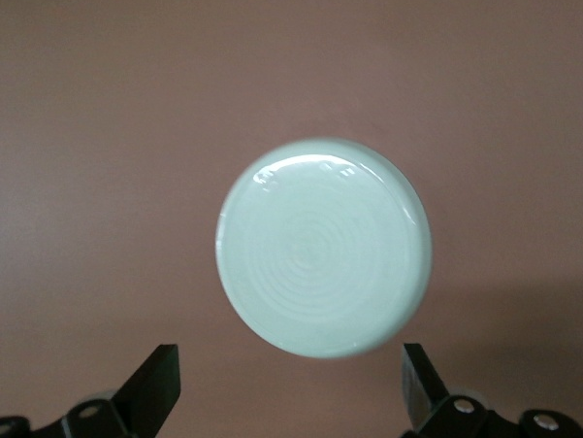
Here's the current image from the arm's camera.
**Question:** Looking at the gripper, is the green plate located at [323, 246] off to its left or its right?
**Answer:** Right.

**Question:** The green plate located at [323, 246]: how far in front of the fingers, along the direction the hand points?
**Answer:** 13.3 cm.

